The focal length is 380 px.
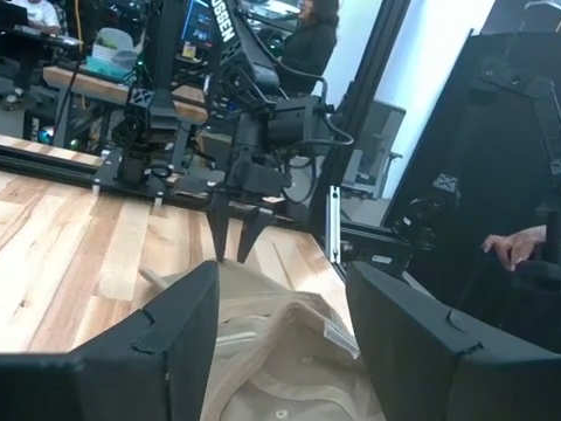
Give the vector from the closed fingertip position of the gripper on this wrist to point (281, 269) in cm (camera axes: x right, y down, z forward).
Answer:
(-0.2, 7.2, 48.3)

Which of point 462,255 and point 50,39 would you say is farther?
point 50,39

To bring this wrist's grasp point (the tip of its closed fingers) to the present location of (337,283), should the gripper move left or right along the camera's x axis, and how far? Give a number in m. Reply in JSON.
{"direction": "right", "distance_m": 0.087}

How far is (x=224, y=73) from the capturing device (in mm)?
505

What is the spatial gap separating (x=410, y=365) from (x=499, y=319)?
7.949 feet

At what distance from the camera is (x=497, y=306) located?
84.70 inches

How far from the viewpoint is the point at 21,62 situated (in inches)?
131.13

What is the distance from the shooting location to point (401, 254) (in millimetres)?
831

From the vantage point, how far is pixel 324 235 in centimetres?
73.9

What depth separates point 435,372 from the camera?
0.067 meters

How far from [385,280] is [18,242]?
484mm

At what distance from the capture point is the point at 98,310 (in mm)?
378

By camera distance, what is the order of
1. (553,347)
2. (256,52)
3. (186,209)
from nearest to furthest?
(256,52)
(186,209)
(553,347)

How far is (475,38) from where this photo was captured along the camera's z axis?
101.64 inches

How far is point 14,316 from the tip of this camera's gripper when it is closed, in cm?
34.7

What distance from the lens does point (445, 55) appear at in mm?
2796

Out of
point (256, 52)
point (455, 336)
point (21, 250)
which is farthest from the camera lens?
point (256, 52)

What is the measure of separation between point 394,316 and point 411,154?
10.072 ft

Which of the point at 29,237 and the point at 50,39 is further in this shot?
the point at 50,39

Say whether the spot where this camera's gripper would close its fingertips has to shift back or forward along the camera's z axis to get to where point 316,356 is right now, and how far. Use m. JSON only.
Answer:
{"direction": "forward", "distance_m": 0.228}

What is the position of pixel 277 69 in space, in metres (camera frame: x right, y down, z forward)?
(-0.005, -0.205, 0.554)

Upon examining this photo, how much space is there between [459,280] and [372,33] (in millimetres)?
2114

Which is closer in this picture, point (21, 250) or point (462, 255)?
point (21, 250)

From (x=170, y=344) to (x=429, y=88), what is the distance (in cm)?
312.8

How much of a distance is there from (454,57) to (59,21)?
3378mm

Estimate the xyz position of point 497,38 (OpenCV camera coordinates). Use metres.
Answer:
(1.320, -1.055, 2.411)

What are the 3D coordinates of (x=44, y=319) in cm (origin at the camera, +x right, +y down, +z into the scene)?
(-22.5, 10.5, 34.2)
